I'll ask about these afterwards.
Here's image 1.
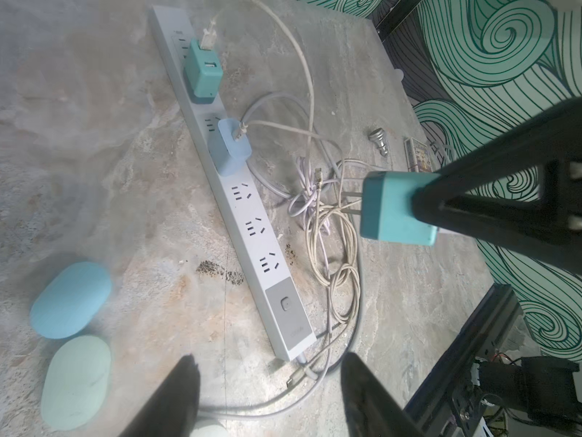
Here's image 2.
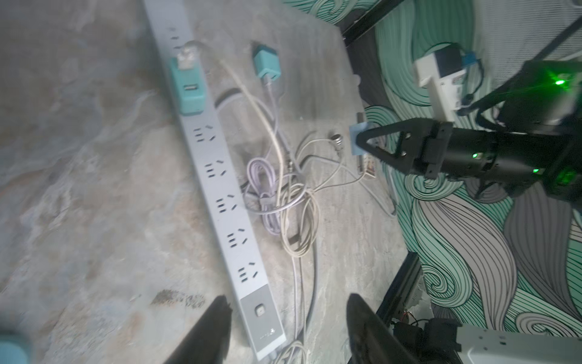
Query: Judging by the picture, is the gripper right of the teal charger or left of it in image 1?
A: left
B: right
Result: B: right
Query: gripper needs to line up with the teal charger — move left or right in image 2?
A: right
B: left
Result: B: left
